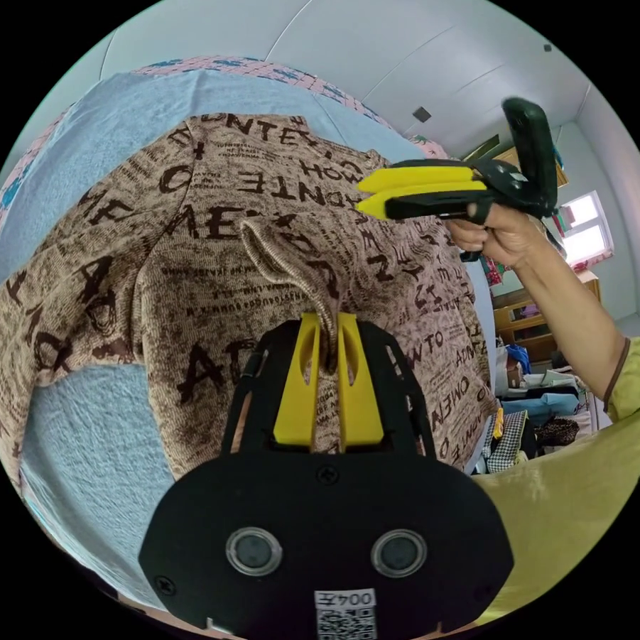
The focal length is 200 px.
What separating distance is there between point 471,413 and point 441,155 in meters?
2.097

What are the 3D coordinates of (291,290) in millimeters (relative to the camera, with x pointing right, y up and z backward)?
(-33, 33, -228)

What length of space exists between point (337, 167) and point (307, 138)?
8.8cm

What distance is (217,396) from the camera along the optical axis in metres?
0.156

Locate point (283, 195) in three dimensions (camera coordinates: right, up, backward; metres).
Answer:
(-0.053, 0.178, -0.254)

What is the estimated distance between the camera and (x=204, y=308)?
0.536ft

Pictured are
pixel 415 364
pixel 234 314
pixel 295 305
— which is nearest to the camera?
pixel 234 314

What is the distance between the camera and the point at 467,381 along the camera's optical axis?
17.01 inches

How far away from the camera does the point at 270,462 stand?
49mm

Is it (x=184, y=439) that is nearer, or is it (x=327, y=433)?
(x=184, y=439)

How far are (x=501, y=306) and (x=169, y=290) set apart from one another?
464.3cm

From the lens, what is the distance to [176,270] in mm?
148

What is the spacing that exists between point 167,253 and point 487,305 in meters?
1.047

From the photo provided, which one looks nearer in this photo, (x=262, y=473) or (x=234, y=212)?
(x=262, y=473)

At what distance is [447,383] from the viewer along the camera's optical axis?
0.374 m

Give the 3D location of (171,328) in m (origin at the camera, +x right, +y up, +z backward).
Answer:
(-0.116, -0.007, -0.133)

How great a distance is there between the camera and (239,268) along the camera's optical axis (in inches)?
7.72

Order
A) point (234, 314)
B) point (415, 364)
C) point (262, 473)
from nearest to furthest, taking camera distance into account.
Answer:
point (262, 473) < point (234, 314) < point (415, 364)

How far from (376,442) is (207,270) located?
195 millimetres

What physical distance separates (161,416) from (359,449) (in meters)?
0.153

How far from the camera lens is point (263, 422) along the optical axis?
6.5 cm

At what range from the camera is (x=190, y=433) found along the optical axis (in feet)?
0.419

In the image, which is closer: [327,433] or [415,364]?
[327,433]
